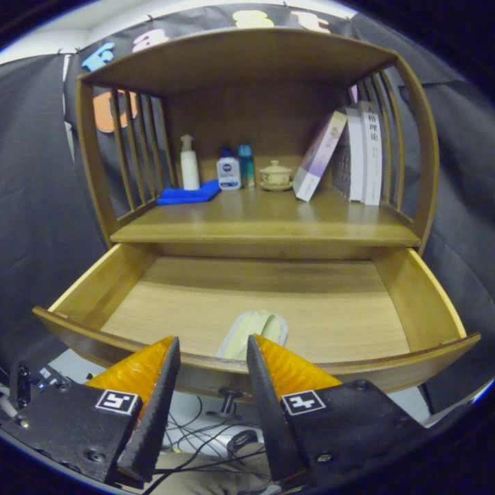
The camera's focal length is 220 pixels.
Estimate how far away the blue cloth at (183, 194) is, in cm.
55.2
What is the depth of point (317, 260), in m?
0.422
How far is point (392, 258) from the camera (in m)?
0.290
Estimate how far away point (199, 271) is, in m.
0.442
